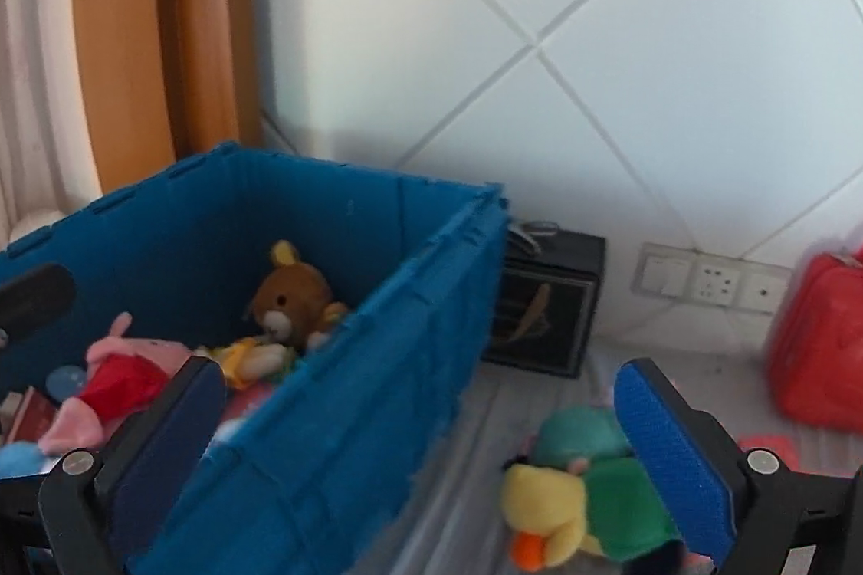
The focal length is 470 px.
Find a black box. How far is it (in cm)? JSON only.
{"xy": [551, 285], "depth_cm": 56.2}
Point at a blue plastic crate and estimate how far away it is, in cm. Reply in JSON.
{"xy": [261, 537], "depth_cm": 18.9}
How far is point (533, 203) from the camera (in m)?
0.659
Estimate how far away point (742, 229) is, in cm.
55.2
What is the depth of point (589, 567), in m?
0.358
